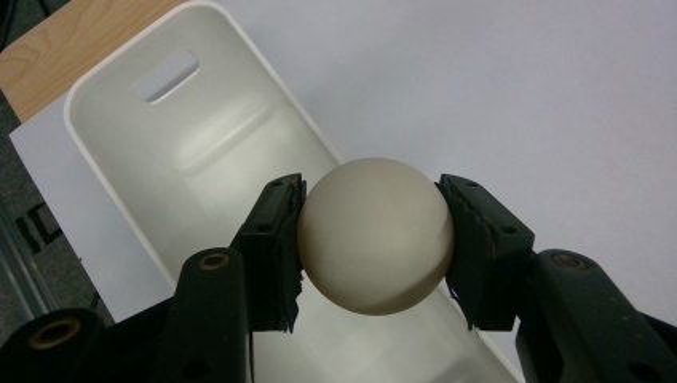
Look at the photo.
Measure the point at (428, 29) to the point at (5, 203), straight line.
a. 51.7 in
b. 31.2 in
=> a. 51.7 in
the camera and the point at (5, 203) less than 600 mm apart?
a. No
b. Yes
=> a. No
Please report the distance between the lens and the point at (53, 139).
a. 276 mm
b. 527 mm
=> a. 276 mm
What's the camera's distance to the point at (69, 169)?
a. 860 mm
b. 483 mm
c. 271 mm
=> c. 271 mm
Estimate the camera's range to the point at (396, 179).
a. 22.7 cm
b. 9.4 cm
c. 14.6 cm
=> b. 9.4 cm
